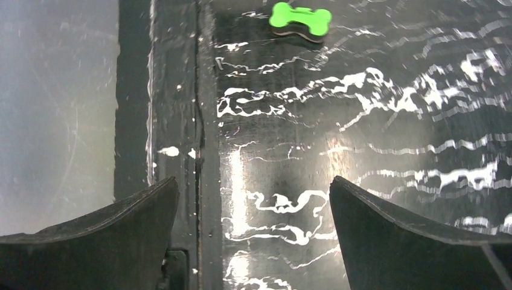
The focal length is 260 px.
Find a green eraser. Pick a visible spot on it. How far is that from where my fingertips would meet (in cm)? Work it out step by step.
Where the fingertips would meet: at (242, 178), depth: about 14.9 cm
Green eraser: at (288, 16), depth: about 33.1 cm
Forward = object depth - fingertip depth = 33.1 - 14.9 = 18.2 cm
Right of the fingertips: about 4.9 cm
Down from the fingertips: about -18.4 cm
Distance = sqrt(forward^2 + right^2 + down^2) = sqrt(18.2^2 + 4.9^2 + (-18.4)^2) = 26.3 cm
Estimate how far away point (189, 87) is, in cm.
36.7
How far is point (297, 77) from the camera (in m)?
0.34
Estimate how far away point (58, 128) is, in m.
0.39
